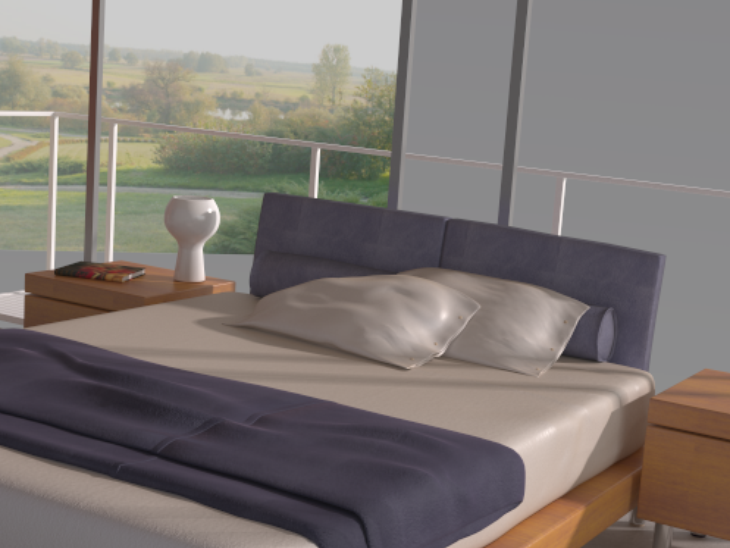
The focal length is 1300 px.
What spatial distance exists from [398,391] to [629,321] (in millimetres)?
1051

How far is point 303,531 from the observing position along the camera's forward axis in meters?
2.63

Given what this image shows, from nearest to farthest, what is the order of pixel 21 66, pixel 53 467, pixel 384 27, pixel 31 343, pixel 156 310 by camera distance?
pixel 53 467, pixel 31 343, pixel 156 310, pixel 21 66, pixel 384 27

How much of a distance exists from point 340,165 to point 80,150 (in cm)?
487

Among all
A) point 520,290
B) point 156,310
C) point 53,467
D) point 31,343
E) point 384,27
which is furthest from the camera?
point 384,27

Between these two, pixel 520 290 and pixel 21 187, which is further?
pixel 21 187

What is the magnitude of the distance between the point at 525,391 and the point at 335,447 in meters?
0.96

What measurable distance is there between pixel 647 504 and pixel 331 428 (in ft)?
4.09

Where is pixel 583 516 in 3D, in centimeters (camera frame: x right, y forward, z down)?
(63, 369, 69)

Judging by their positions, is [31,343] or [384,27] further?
[384,27]

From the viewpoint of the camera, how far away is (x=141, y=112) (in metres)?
23.8

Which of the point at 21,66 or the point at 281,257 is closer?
the point at 281,257

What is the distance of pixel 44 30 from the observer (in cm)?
2307

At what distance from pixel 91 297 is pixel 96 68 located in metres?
1.57

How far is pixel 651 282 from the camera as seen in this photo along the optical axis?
14.5 feet

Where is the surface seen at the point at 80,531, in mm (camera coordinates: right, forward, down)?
(-583, 2699, 528)

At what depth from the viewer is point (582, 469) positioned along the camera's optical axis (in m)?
3.79

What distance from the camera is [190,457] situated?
9.74 feet

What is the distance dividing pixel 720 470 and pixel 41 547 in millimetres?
2057

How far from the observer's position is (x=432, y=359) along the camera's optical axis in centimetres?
425

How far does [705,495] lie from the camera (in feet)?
12.7

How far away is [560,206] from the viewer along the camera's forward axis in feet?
19.2

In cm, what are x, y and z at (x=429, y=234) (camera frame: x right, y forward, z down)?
(24, 486, -15)
